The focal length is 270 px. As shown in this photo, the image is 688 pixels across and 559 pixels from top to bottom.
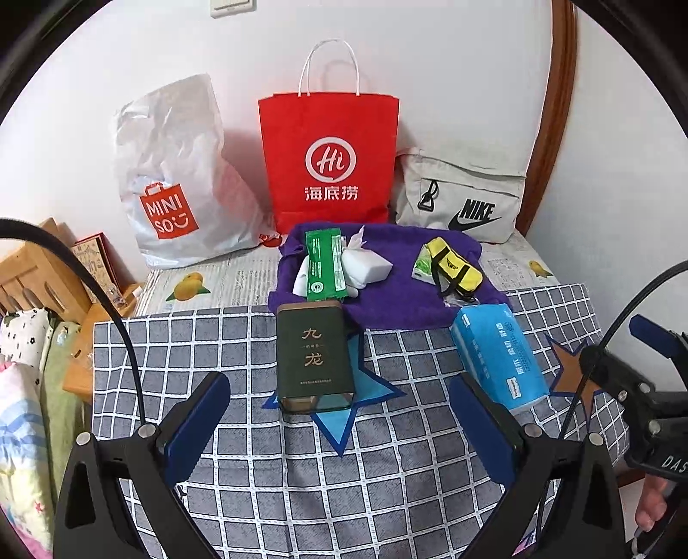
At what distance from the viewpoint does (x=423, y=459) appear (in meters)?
0.248

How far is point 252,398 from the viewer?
0.293 metres

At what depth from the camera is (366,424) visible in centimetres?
28.0

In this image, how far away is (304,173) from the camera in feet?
1.372

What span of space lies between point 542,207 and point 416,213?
49.7 centimetres

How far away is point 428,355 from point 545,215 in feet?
2.144

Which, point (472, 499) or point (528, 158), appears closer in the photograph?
point (472, 499)

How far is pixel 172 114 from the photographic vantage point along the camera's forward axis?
0.759 ft

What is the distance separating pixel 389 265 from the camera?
0.411 meters

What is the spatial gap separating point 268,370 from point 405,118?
1.861ft

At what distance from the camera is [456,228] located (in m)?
0.489

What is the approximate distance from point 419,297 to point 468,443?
23.3 cm

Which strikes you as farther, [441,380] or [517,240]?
[517,240]

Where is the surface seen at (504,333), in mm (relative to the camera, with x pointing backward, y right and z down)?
(-296, 216, 46)

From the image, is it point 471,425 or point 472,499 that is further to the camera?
point 472,499

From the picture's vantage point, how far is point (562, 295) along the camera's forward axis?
405 millimetres

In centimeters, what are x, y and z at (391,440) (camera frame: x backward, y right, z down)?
(-26.5, 5.9, 16.0)
